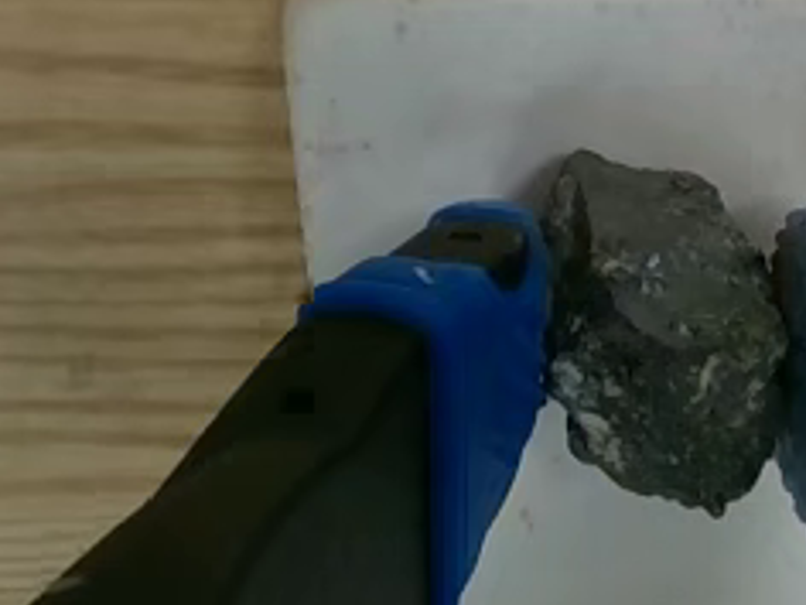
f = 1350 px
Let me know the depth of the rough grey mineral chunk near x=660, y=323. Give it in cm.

12.8 cm

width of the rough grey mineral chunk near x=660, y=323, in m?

0.023 m

